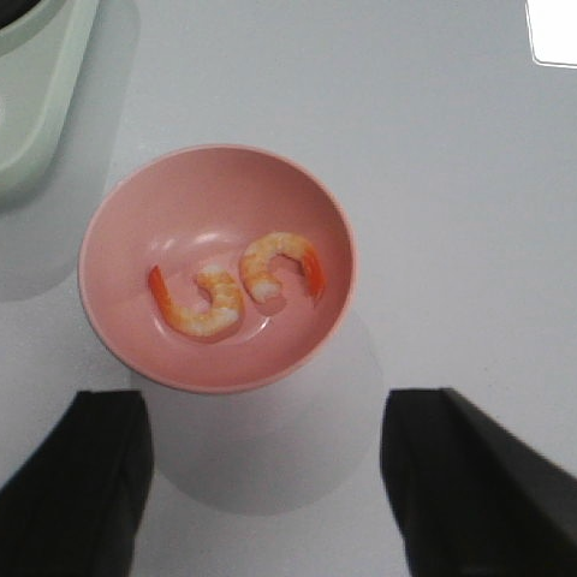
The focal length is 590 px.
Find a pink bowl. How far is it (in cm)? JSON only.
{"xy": [188, 213], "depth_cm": 33.2}
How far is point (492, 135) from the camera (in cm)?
38.7
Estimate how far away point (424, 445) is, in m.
0.097
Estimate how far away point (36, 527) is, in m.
0.077
